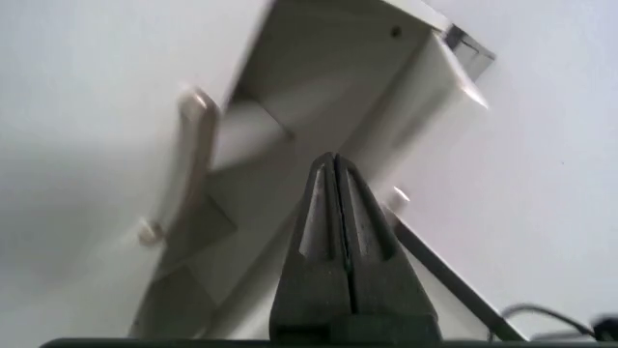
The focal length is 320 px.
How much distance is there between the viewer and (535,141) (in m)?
0.728

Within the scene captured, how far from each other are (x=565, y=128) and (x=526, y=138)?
0.239 ft

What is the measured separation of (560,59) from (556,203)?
32.5cm

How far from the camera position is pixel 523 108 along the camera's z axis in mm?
716

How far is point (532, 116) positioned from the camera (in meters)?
0.713

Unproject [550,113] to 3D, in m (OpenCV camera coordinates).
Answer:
(0.539, -0.146, 0.696)

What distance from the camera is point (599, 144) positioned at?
67.6 centimetres

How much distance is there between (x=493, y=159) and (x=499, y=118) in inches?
4.03

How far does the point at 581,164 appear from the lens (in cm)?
69.9

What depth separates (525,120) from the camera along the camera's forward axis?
2.367 ft

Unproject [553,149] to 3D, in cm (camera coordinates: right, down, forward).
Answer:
(56.1, -6.8, 71.6)

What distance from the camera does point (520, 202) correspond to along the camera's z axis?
78.3 cm

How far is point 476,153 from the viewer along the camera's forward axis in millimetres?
796

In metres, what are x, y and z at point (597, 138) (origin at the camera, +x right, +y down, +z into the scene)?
(0.622, -0.087, 0.675)

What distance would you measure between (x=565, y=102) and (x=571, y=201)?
0.229 meters

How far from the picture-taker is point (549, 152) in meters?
0.720
